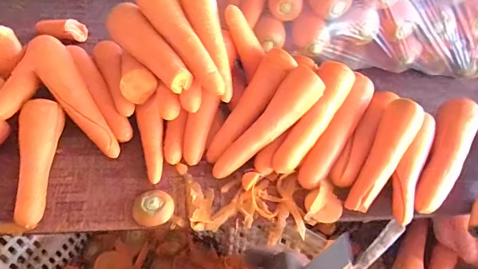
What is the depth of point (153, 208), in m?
0.486
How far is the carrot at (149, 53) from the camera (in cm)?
52.3
